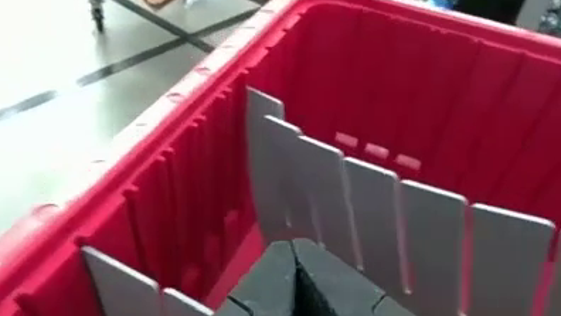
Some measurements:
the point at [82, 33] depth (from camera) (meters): 2.23
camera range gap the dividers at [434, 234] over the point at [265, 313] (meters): 0.17
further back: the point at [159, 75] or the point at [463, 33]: point at [159, 75]
